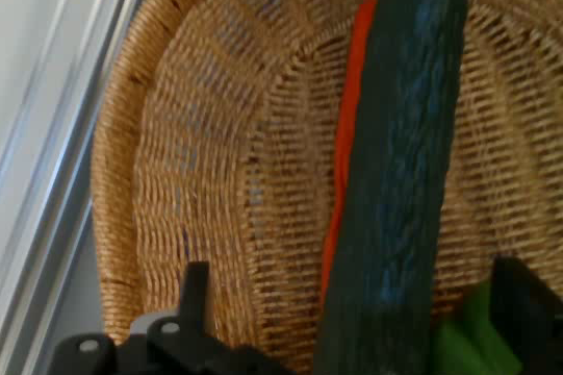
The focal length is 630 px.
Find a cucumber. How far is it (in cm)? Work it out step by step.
Pixel: (406, 160)
Endpoints: (354, 143), (449, 158)
Apparent span = √((449 - 354)² + (158 - 143)²) = 96 px
Actual span ≈ 3.4 cm
Distance from the camera = focal length × actual span / apparent span = 630 × 3.4 / 96 = 22.3 cm
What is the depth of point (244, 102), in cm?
34.2
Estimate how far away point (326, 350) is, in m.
0.232
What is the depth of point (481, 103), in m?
0.300
